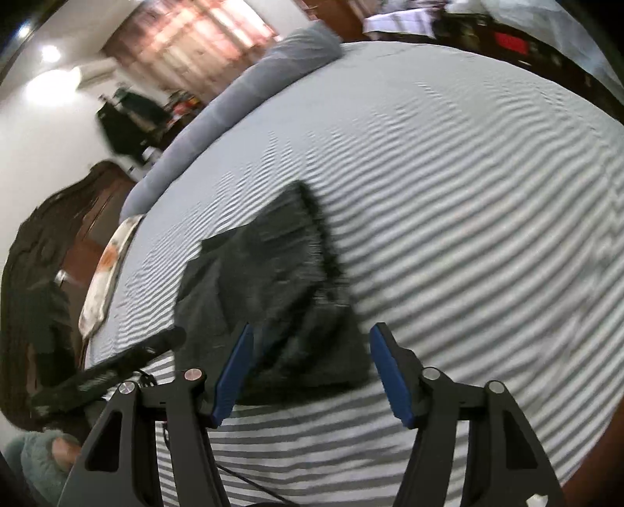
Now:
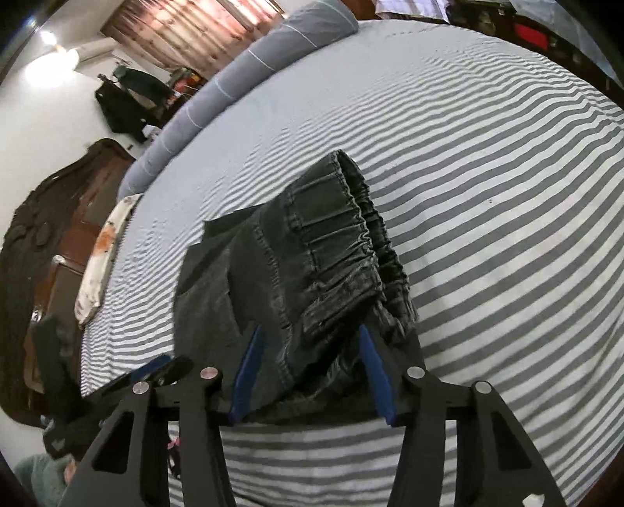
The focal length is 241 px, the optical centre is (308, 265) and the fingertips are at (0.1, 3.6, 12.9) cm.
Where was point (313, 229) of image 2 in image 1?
[278, 241]
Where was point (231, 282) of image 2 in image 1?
[220, 288]
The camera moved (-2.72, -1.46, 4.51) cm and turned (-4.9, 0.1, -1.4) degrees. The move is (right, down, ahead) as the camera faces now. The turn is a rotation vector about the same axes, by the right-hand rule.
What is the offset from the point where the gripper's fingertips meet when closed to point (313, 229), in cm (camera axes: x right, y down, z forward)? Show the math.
Same point in image 1: (278, 241)
Lens distortion: small
With the camera's turn undone = (278, 241) rotated by (4.9, -0.1, 1.4) degrees = (278, 219)
Shift in x = 278 − 313 = -35 px
Pixels from centre = 278 − 308 = -30 px
Depth = (focal length × move right − pixels from centre × move ahead) / shift = (241 × (-2.72) − (-30) × 4.51) / (-35) = (-655.52 − (-135.3)) / (-35) = -520.22 / (-35) = 14.9 cm
Right of the camera = (x − centre x) × depth / focal length = (313 − 308) × 14.9 / 241 = 0.3 cm
Down from the camera = (y − centre y) × depth / focal length = (229 − 265) × 14.9 / 241 = -2.2 cm
From the fingertips = (right, down, depth) − fingertips = (0.3, -2.2, 14.9) − (0.1, 3.6, 12.9) = (0.2, -5.8, 2.0) cm
Would the fingertips close on that exact spot? no
